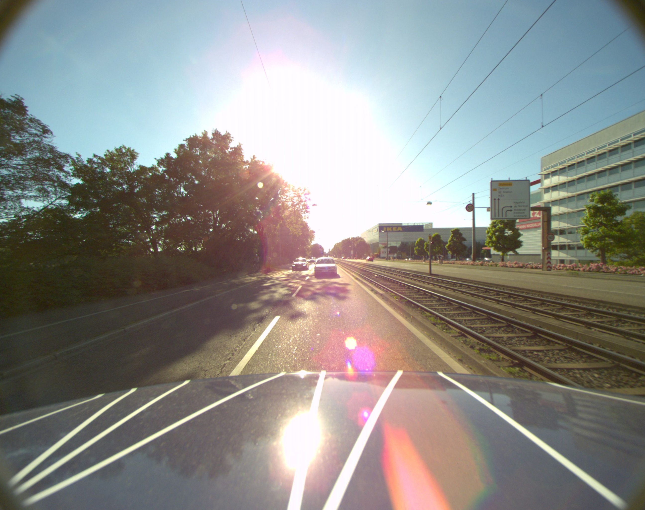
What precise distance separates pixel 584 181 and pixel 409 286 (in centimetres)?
6117

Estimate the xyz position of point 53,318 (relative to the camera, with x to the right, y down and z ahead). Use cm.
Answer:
(-770, 174, 645)

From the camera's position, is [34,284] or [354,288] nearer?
[34,284]

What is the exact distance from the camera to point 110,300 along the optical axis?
8.95 meters

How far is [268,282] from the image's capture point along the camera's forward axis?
1500 centimetres

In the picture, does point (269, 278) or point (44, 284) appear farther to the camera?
point (269, 278)

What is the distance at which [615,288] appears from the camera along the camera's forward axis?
1111 cm

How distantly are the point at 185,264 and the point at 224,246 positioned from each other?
686 cm

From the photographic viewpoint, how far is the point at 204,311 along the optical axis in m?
7.38

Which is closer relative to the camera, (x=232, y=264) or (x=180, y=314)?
(x=180, y=314)

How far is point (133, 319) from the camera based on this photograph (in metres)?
6.24

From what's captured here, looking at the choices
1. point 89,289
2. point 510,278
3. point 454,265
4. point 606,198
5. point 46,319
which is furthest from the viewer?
point 454,265

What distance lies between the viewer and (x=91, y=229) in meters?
9.55

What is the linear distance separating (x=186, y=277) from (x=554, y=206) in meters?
73.8

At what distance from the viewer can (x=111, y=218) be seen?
15.6m

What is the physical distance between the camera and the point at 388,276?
18.4 m

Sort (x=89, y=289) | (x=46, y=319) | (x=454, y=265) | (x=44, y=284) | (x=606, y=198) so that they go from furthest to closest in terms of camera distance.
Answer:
(x=454, y=265) → (x=606, y=198) → (x=89, y=289) → (x=44, y=284) → (x=46, y=319)

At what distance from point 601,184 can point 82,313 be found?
71848mm

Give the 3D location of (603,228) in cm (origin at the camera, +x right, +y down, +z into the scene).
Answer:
(2263, -237, 1834)

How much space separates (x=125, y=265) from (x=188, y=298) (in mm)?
4446

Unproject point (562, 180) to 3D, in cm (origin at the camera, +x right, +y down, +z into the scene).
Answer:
(5170, -1667, 4898)

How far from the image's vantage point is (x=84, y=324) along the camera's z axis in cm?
586

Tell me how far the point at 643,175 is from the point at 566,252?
59.6ft
